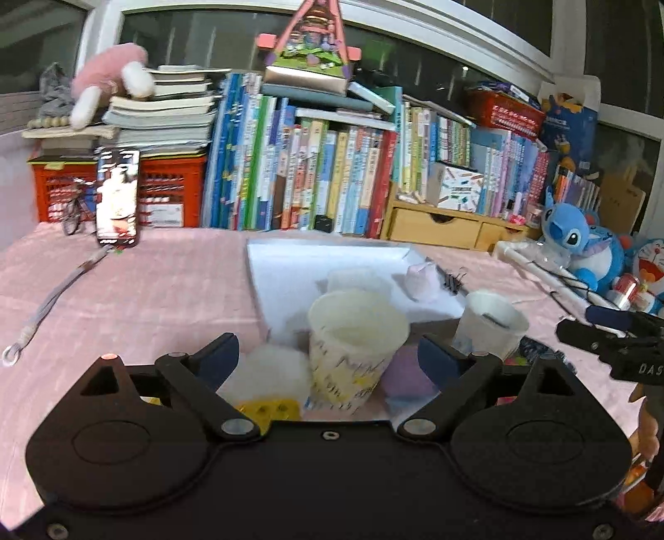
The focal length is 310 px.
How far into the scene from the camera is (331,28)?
1.666 feet

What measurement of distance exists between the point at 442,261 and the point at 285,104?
42.9 cm

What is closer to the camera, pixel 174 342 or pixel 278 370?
pixel 278 370

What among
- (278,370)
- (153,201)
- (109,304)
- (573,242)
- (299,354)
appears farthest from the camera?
(573,242)

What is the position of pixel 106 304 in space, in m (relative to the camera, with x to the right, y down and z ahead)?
(-0.267, 0.043, 0.296)

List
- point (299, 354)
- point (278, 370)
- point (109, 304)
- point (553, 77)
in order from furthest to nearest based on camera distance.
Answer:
point (553, 77)
point (109, 304)
point (299, 354)
point (278, 370)

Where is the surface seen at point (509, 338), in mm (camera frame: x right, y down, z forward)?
(162, 63, 246)

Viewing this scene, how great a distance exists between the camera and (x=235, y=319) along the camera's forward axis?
333 millimetres

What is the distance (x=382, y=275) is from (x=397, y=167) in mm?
274

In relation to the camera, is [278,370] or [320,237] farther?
[320,237]

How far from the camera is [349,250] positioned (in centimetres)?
52.1

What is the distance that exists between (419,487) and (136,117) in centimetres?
56.6

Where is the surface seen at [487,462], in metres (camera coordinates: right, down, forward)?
(0.029, 0.037, 0.045)

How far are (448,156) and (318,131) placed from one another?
1.057ft

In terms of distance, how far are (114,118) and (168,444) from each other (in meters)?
0.548

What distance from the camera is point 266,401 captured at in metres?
0.189

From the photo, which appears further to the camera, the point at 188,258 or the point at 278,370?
the point at 188,258

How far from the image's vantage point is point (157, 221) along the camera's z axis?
49.4 centimetres

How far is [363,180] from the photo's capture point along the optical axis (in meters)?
0.622

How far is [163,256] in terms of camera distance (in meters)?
0.419

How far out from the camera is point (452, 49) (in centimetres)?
64.1

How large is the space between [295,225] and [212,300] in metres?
0.313

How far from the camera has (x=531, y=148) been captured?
2.182 ft
